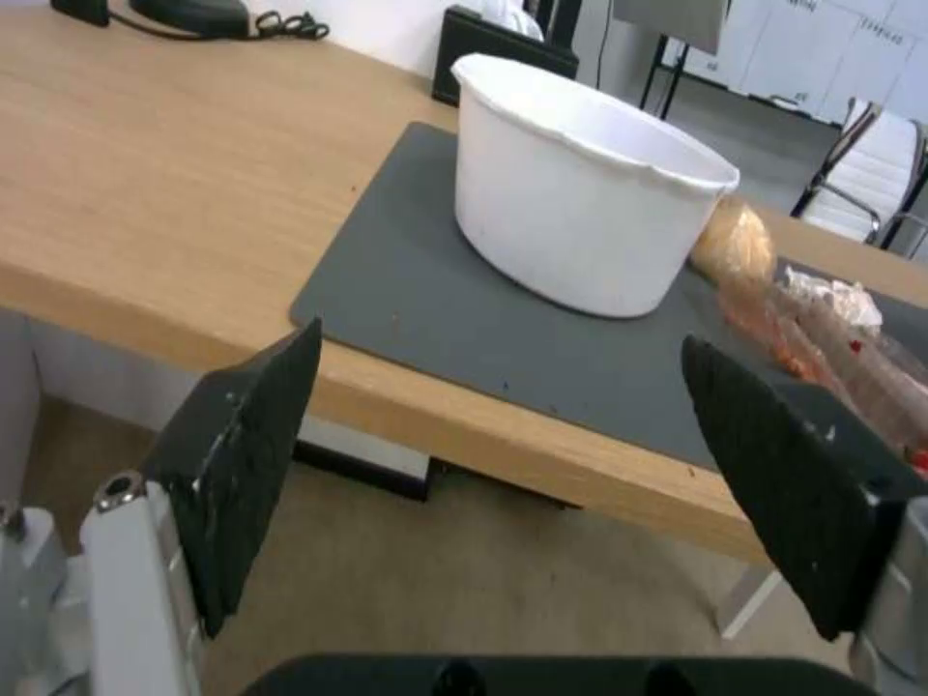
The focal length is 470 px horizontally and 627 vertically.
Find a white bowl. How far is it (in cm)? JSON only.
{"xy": [585, 196], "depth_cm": 31.1}
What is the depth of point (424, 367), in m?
0.267
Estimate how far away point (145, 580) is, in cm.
6.3
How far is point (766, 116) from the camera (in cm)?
279.2
